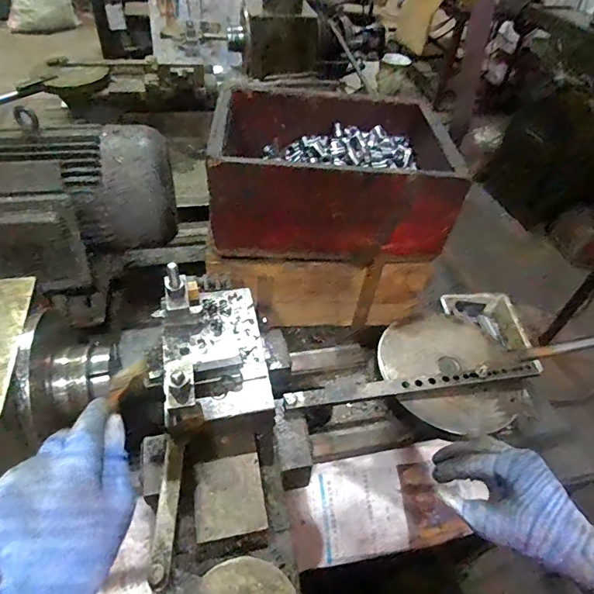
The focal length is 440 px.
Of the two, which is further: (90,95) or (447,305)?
(90,95)

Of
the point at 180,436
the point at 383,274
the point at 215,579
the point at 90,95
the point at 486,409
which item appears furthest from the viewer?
the point at 90,95

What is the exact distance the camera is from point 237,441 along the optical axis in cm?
48.8

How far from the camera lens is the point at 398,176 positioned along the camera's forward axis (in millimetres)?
581

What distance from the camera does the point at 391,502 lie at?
580 millimetres

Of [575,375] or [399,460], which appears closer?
[399,460]

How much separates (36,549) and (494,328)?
770mm

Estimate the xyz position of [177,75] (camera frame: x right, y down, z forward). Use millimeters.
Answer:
(-293, -544, 1081)

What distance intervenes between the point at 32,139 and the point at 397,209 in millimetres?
522

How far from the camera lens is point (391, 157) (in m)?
0.703

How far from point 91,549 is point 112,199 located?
0.494m

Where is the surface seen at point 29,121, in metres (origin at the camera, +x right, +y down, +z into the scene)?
(-0.375, -0.246, 0.615)

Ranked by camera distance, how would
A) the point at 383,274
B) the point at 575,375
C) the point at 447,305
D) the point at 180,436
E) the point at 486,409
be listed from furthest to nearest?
the point at 575,375
the point at 447,305
the point at 383,274
the point at 486,409
the point at 180,436

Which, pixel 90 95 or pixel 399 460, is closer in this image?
pixel 399 460

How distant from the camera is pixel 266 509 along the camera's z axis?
442mm

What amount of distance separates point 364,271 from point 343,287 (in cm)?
4.8

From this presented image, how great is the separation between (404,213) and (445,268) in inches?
14.95

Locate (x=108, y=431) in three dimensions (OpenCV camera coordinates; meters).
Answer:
(-0.130, 0.093, 0.303)

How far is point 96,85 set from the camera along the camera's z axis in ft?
3.805

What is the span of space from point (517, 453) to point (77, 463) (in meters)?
0.339

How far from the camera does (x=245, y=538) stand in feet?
1.389

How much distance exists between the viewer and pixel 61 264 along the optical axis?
60.2 centimetres

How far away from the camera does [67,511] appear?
0.829 ft
